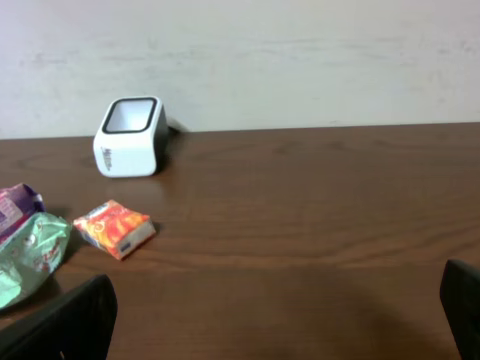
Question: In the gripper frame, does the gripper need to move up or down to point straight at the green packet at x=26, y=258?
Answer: down

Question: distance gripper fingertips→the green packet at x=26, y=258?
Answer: 0.314 meters

